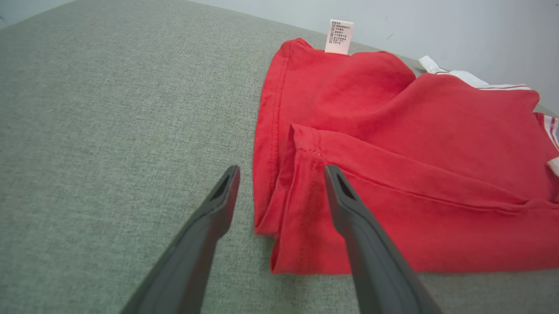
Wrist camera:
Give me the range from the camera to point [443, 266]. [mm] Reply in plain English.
I'd estimate 130 mm.

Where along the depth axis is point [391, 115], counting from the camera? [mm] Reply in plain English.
Somewhere near 178 mm.

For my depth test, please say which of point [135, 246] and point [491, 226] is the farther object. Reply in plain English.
My answer is point [491, 226].

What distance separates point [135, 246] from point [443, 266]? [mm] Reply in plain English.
Looks like 181 mm.

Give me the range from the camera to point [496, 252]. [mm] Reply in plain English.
The camera is 138 mm from point [496, 252].

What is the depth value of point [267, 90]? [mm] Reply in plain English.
175 mm or so.

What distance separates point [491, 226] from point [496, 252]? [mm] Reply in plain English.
About 18 mm, straight-line.

